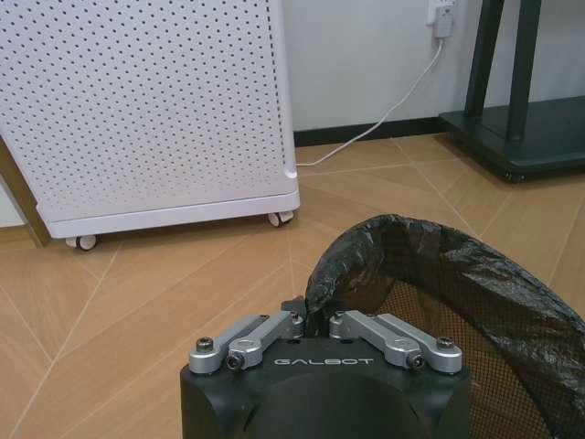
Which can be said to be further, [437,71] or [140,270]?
[437,71]

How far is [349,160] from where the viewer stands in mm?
1147

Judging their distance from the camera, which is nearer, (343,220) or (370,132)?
(343,220)

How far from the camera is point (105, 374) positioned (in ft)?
1.857

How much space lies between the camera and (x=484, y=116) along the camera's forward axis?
3.692ft

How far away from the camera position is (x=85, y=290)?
2.410 ft

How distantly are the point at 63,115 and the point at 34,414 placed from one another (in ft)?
1.650

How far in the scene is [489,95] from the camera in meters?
1.224

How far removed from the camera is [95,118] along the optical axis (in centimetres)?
67.1

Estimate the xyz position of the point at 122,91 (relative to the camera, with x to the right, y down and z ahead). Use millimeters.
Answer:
(-312, -242, 649)

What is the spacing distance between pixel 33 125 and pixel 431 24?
1.093 m

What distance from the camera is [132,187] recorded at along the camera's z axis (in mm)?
750

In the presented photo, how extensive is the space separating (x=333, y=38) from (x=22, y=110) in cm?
84.6

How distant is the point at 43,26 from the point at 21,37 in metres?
0.044

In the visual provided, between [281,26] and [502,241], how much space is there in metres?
0.613

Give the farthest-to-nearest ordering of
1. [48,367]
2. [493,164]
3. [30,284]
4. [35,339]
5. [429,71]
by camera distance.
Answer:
[429,71], [493,164], [30,284], [35,339], [48,367]

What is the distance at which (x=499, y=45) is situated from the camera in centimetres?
114.3

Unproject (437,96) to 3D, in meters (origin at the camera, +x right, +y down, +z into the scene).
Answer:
(0.487, -0.437, 1.216)

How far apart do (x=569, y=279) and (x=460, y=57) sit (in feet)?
2.670

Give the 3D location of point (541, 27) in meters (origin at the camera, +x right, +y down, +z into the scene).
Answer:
(0.780, -0.621, 1.124)

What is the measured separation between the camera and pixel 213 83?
0.654 m

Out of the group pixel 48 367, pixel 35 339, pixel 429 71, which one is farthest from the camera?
pixel 429 71
